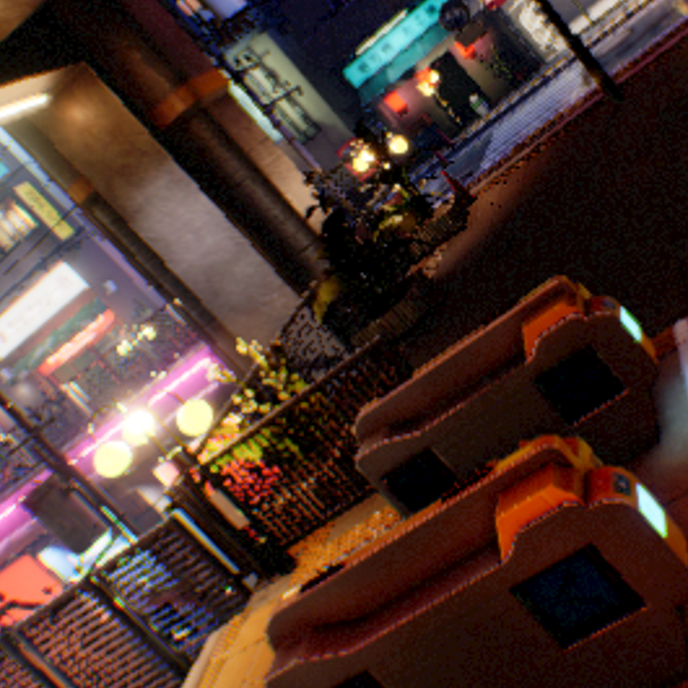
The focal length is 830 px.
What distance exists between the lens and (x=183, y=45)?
47.7 ft

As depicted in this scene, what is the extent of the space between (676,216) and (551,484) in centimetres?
512

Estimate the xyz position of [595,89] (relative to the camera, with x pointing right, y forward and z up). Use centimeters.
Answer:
(530, 1631, 534)

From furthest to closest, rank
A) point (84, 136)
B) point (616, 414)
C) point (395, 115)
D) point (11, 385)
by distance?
1. point (11, 385)
2. point (395, 115)
3. point (84, 136)
4. point (616, 414)

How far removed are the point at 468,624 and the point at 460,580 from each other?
0.22 m

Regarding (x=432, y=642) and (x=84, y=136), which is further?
(x=84, y=136)

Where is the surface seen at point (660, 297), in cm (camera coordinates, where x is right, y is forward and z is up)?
(271, 684, 40)

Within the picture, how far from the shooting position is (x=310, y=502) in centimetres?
866

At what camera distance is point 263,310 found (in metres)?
15.3

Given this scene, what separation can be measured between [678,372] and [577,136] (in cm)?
868

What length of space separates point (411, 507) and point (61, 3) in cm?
1142

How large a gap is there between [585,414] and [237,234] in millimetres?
10118

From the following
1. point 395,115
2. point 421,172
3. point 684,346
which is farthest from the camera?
point 395,115

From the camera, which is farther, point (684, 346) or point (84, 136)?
point (84, 136)

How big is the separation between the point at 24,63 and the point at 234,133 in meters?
3.43

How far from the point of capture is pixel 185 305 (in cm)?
1623

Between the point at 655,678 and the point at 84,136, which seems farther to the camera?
the point at 84,136

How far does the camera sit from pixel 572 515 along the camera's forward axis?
12.2 ft

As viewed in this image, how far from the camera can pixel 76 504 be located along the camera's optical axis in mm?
19268

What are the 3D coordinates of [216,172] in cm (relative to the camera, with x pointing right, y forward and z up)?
(-215, 1466, 305)

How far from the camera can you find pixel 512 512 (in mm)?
3824

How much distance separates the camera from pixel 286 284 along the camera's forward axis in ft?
49.0

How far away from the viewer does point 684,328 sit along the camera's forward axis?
20.2 ft
